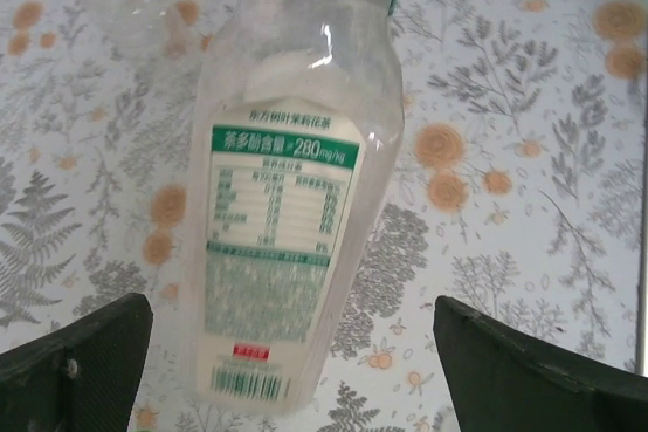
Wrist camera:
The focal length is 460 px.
### What advance is still needed to bring the fingertips level with the white-and-green label at (x=283, y=199), in centimeters? Roughly is fine. Leave out the unit.
1

